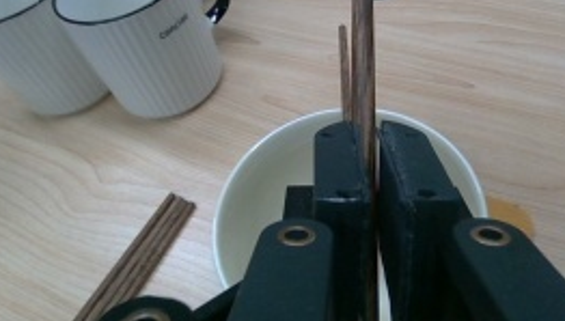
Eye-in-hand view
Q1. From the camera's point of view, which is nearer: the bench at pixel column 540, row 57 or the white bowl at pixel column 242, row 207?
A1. the white bowl

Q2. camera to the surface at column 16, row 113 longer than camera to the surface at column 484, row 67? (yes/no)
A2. yes

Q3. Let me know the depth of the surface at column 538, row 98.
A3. 30.1 centimetres

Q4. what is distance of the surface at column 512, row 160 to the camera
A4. 27.8 centimetres

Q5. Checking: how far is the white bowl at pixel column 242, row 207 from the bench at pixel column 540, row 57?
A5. 24.4 centimetres

